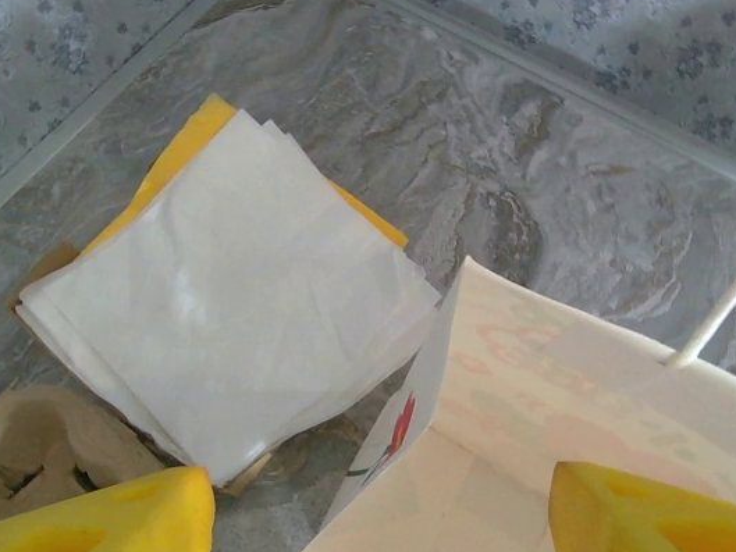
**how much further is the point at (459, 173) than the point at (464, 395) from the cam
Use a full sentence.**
The camera's distance to the point at (459, 173) is greater than its distance to the point at (464, 395) by 20.3 cm.

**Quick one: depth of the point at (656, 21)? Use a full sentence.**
From the viewpoint of this photo, the point at (656, 21) is 53.0 cm away.

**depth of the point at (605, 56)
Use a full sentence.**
The range from the camera to the point at (605, 56) is 58.9 cm.

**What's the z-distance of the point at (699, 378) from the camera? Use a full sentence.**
The camera is separated from the point at (699, 378) by 16.5 cm.

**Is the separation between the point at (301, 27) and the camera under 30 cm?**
nope

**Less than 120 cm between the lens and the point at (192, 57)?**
yep

